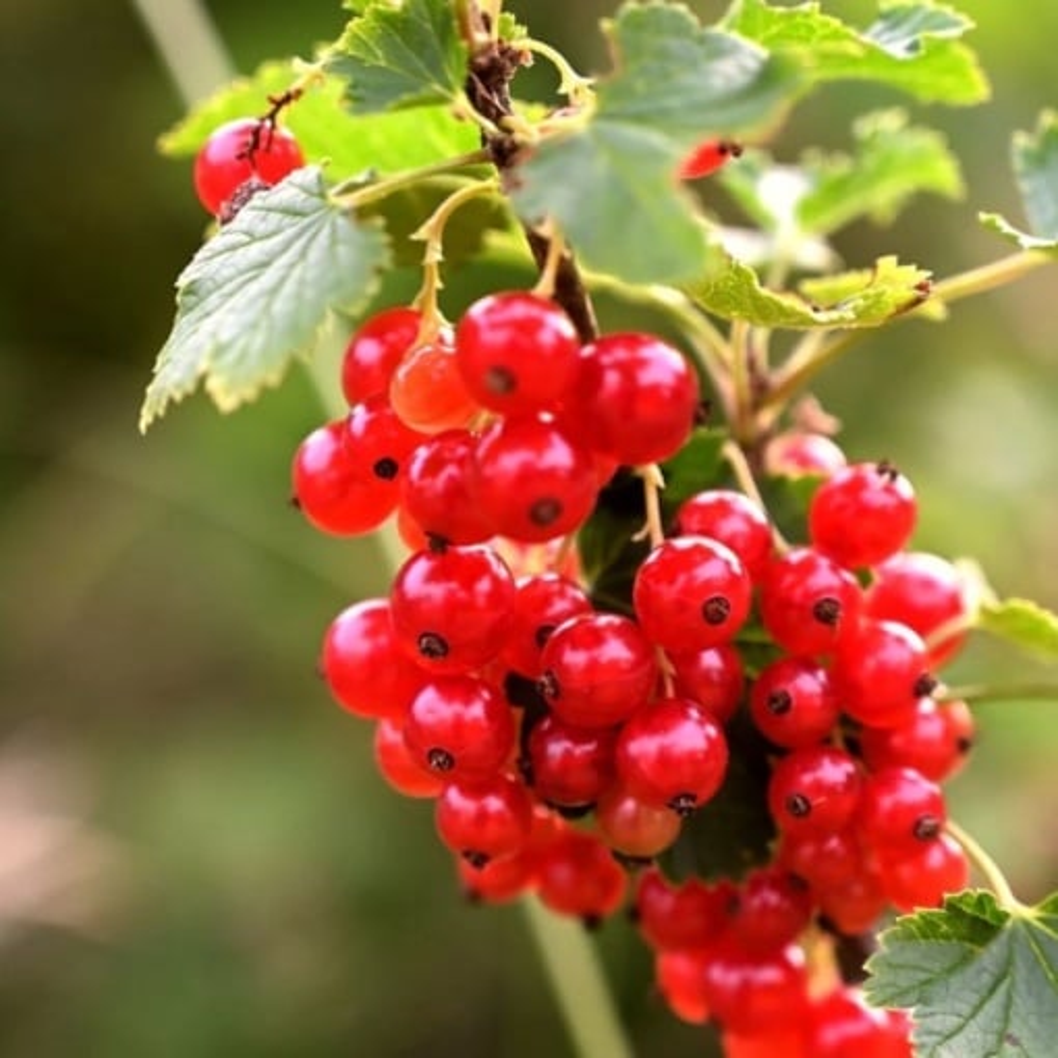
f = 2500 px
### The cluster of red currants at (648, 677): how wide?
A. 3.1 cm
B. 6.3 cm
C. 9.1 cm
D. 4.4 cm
D. 4.4 cm

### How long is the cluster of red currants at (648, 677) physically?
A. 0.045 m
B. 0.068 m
B. 0.068 m

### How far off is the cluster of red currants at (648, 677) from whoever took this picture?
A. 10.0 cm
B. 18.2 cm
B. 18.2 cm

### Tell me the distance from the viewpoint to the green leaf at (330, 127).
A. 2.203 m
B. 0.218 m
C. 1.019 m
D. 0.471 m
B. 0.218 m

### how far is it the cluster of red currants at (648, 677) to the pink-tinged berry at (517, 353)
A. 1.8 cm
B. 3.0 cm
B. 3.0 cm

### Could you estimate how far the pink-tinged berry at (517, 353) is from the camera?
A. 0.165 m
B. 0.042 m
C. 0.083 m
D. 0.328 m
A. 0.165 m

